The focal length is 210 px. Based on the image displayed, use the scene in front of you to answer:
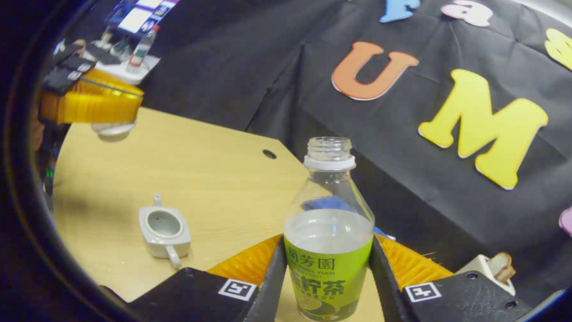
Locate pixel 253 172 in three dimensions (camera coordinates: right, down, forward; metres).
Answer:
(-0.099, 0.040, 0.607)

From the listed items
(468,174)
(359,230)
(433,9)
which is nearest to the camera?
(359,230)

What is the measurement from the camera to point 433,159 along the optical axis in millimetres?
457

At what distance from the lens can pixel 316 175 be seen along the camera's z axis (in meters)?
0.118

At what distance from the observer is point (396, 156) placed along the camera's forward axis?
0.541 m

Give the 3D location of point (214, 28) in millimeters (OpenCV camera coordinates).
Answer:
(-454, -794, 853)

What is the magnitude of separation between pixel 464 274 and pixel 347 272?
0.070 meters

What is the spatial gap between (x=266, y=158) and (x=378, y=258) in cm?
65.2

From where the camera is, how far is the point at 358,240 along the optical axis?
0.104 metres

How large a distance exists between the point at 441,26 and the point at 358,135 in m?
0.671

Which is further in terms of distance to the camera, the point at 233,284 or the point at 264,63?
the point at 264,63

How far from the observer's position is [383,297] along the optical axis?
7.6cm

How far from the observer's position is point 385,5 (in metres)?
0.708

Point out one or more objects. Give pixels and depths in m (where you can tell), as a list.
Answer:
- teapot (164, 230)
- water bottle (328, 243)
- pale lid (111, 130)
- desk (204, 180): 0.472 m

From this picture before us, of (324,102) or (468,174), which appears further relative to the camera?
(324,102)

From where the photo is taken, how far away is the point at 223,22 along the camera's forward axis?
0.831 metres

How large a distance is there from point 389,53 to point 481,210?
733 mm

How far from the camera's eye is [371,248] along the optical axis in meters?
0.118
